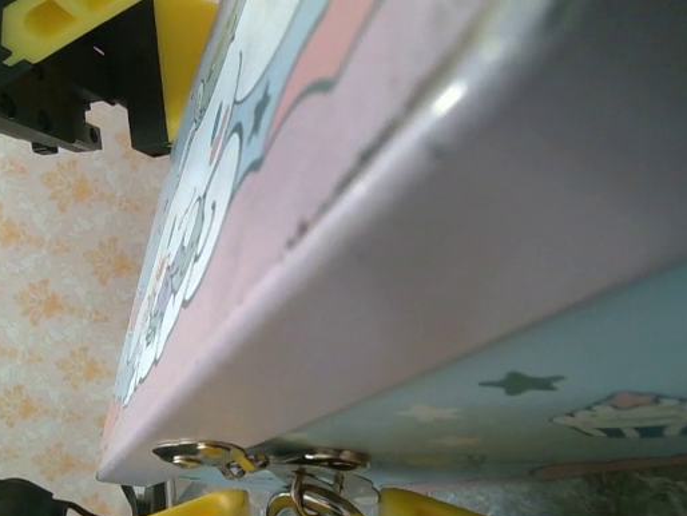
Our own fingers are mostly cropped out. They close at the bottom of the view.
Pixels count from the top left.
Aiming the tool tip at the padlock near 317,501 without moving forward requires 0.0 cm right and 0.5 cm up.
